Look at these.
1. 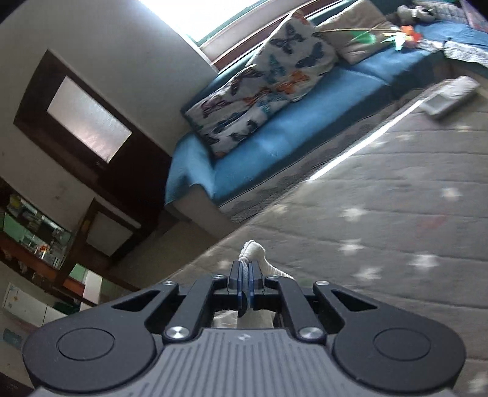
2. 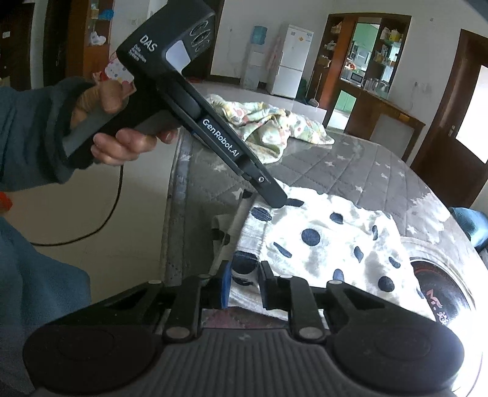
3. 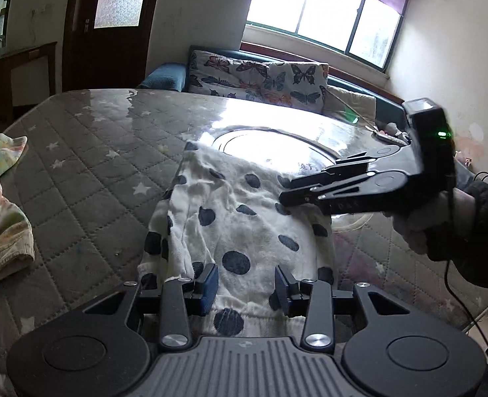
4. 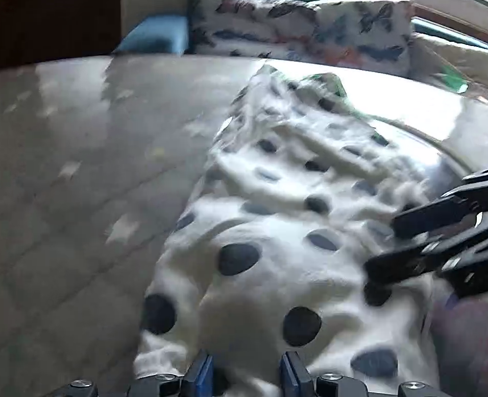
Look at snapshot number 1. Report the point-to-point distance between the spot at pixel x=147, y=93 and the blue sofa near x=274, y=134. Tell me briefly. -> Somewhere around 109 centimetres.
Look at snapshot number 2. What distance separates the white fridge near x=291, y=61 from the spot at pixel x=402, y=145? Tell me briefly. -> ~260 centimetres
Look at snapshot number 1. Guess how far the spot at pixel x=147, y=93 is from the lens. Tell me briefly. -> 148 centimetres from the camera.
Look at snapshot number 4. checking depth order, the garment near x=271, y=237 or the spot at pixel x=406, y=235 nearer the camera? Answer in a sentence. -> I'd say the garment near x=271, y=237.
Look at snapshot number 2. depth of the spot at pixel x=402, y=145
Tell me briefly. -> Around 207 centimetres.
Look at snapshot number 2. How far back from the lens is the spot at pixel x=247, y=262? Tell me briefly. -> Roughly 15 centimetres from the viewpoint.
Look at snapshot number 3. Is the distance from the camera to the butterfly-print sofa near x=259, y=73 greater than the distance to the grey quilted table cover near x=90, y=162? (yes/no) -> Yes.
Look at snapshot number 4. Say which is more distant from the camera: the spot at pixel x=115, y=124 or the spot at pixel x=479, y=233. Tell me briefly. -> The spot at pixel x=115, y=124.
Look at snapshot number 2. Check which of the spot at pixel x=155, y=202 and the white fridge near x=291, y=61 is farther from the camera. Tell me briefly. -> The white fridge near x=291, y=61, by depth.
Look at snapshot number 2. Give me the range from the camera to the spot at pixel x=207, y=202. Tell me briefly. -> Close to 29 centimetres.
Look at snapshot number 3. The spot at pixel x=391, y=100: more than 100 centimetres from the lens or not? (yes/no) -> Yes.
